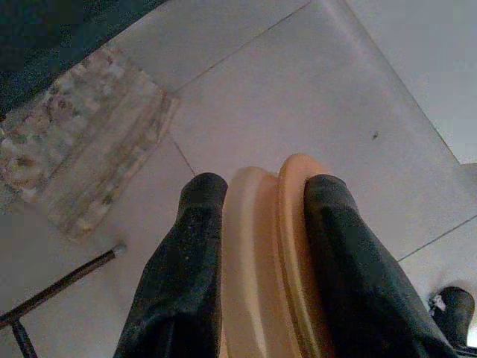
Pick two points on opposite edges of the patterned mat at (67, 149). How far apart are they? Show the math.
True size ≈ 41.6 cm
Edge pixels: (30, 202), (131, 62)
Size in pixels = √((131 - 30)² + (202 - 62)²) = 173 px
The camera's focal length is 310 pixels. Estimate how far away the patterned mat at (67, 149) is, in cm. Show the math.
Distance from the camera = focal length × true size / size in pixels = 310 × 41.6 / 173 = 74.5 cm
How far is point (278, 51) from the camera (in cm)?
68.5
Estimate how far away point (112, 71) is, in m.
0.71
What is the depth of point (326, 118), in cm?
66.7
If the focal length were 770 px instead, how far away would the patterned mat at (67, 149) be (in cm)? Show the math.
Distance from the camera = focal length × true size / size in pixels = 770 × 41.6 / 173 = 185.2 cm
